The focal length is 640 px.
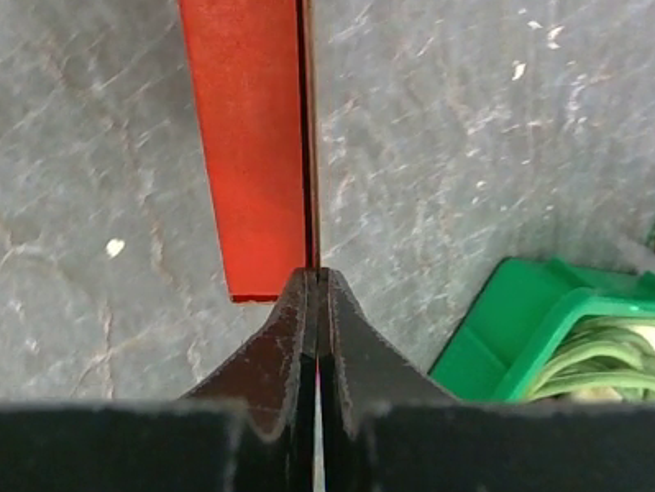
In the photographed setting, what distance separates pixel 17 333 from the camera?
243 mm

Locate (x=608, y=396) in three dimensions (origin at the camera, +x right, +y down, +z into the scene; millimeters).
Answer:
(194, 103, 450)

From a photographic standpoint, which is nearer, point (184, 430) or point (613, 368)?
point (184, 430)

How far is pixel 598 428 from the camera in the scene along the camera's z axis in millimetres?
34

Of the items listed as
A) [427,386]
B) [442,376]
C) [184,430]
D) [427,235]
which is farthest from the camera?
[442,376]

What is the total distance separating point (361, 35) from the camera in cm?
24.5

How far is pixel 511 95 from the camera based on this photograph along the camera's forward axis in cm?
31.4

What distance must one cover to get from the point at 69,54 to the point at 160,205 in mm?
68

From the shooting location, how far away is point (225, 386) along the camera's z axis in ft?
0.27

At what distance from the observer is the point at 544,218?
15.76 inches

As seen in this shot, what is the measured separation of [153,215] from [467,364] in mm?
238

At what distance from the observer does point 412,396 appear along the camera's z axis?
0.08m

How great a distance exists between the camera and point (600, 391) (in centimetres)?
44.3

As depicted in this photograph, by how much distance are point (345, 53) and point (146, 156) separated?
86 mm

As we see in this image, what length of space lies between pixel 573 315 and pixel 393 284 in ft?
0.33

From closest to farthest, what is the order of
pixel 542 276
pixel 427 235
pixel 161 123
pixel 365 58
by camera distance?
1. pixel 161 123
2. pixel 365 58
3. pixel 427 235
4. pixel 542 276

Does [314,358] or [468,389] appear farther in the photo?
[468,389]

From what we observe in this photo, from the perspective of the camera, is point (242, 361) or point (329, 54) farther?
point (329, 54)

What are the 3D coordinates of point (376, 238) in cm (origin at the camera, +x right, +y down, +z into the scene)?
(2.5, -0.4, 32.3)

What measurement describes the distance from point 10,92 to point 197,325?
0.449 feet

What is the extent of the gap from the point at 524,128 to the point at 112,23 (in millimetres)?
223

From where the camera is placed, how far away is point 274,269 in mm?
172

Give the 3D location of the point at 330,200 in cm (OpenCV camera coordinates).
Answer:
(0.1, -2.1, 29.0)
